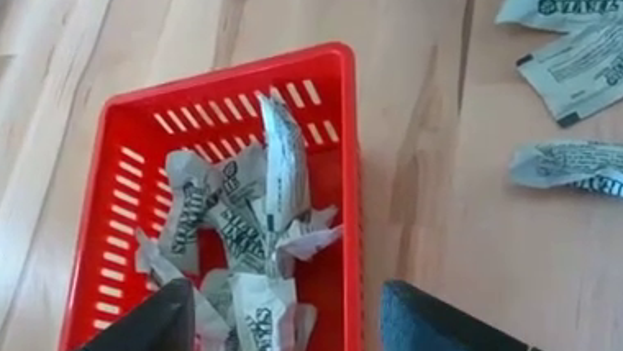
Query: Do I correct left or right to get aligned with the red latticed basket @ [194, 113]?
Result: Left.
Query: How far into the scene is the red latticed basket, counting from the camera, in inches? Roughly is fine.
Result: ~9 inches.
